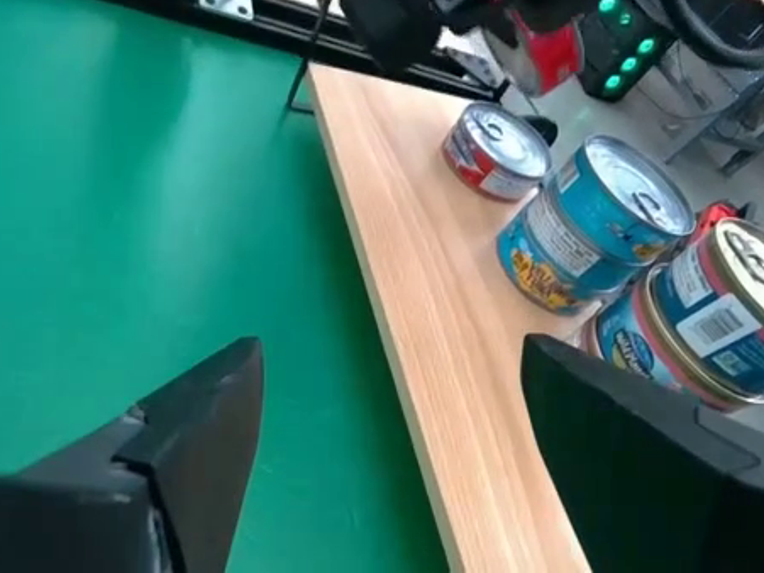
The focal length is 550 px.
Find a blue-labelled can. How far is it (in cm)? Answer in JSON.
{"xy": [624, 202], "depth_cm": 32.0}
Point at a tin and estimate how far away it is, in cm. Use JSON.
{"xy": [756, 312], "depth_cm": 24.8}
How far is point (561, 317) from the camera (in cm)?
38.3
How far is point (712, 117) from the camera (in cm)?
281.2
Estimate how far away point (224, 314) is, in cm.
33.4
